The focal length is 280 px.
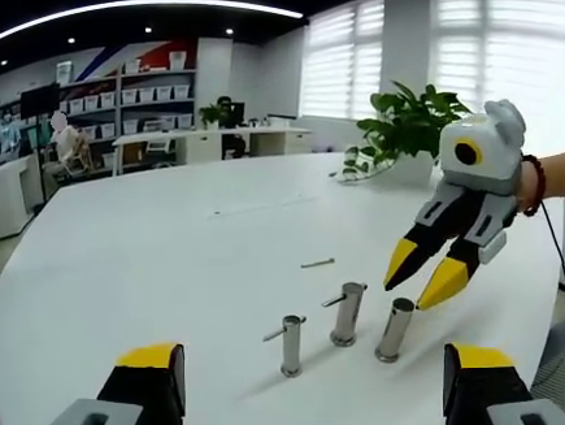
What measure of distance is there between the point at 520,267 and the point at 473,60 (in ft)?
8.223

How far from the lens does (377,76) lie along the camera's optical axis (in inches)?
115.88

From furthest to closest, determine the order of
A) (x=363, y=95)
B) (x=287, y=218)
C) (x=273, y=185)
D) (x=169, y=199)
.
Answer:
(x=363, y=95) → (x=273, y=185) → (x=169, y=199) → (x=287, y=218)

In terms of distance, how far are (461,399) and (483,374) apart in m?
0.013

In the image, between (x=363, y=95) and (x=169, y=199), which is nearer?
(x=169, y=199)

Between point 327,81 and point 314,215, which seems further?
point 327,81

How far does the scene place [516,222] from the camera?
1.918 feet

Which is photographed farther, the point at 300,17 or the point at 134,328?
the point at 300,17

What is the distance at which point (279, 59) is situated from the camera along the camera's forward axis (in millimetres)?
4768

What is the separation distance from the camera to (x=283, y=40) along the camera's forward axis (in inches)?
180.24

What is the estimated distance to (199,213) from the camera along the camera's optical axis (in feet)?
1.871

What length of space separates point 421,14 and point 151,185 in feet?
10.133

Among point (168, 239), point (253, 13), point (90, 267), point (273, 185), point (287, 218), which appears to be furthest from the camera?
point (253, 13)

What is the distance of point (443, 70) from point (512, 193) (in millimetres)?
2779

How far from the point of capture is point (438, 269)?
186mm

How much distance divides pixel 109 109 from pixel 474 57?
5469mm

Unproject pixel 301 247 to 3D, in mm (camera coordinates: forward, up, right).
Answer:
(437, -56, 31)

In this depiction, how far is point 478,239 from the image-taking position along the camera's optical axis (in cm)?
18.0

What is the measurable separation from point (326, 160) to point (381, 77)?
7.488 feet

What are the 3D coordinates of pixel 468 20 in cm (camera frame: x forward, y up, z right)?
(171.7, 193.5, 172.4)

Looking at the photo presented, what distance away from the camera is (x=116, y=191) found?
2.416ft

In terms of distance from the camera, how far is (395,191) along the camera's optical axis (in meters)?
0.781

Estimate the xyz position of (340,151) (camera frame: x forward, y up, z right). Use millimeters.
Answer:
(3707, 857, 803)
